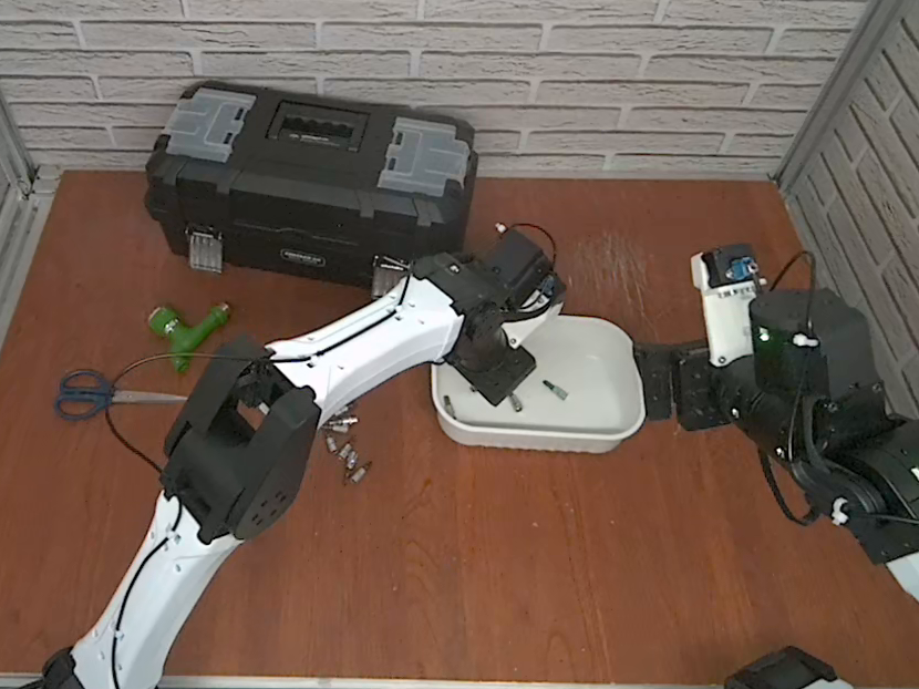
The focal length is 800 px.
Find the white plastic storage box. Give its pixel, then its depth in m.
(585, 392), 0.984 m
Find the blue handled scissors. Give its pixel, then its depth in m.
(82, 393), 0.987 m
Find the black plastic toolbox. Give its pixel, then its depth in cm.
(247, 181), 98.2 cm
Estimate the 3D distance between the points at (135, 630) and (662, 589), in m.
0.550
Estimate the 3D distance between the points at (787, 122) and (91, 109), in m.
1.026
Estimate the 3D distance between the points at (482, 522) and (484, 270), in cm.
30.8
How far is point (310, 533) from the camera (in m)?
0.884
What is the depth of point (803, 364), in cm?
51.8
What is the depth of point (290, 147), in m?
1.021
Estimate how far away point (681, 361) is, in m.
0.631
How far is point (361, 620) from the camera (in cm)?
83.1
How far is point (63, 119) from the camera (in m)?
1.185
